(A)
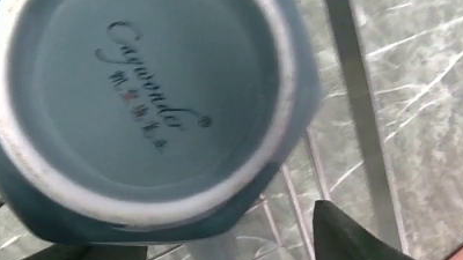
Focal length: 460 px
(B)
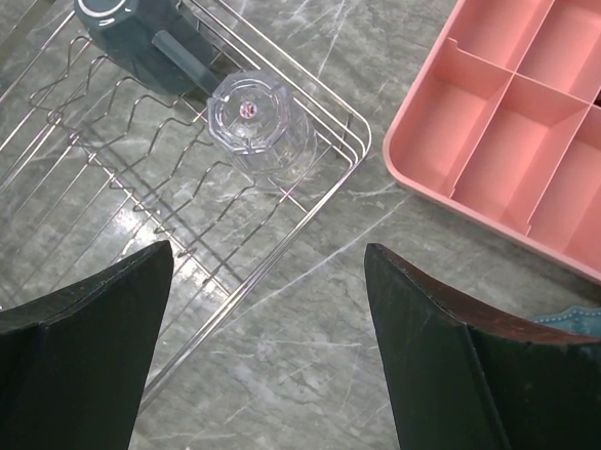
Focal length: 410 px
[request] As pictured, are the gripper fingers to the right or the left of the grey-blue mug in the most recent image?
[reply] Right
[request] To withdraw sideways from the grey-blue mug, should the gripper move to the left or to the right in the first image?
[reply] Right
